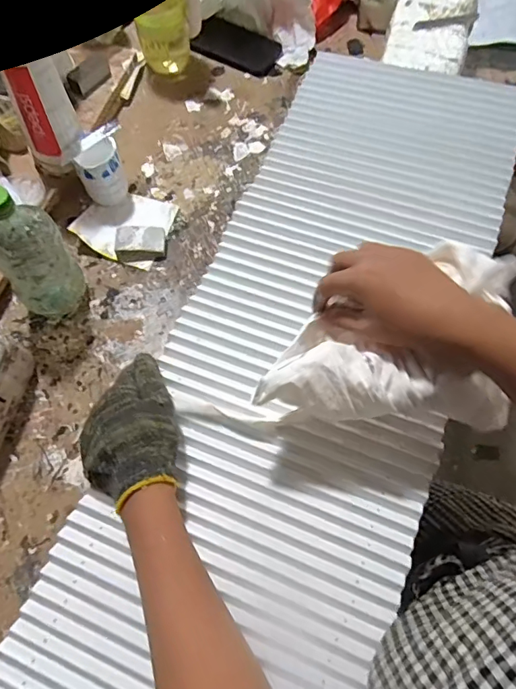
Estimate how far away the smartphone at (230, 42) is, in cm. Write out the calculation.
Edges: (201, 32), (276, 64)
Real size parallel to the image plane ≈ 14.0 cm
Size in the image = √((276 - 201)² + (64 - 32)²) = 82 px
Focal length ≈ 480 px
Distance from the camera = focal length · real size / size in the image = 480 · 14.0 / 82 = 82.0 cm
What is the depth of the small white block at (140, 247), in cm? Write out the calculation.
Edges: (114, 244), (166, 244)
Real size parallel to the image plane ≈ 7.2 cm
Size in the image = 166 - 114 = 52 px
Distance from the camera = focal length · real size / size in the image = 480 · 7.2 / 52 = 66.5 cm
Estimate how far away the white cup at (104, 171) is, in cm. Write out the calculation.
Edges: (93, 144), (112, 206)
Real size parallel to the image plane ≈ 9.1 cm
Size in the image = √((112 - 93)² + (206 - 144)²) = 65 px
Distance from the camera = focal length · real size / size in the image = 480 · 9.1 / 65 = 67.2 cm
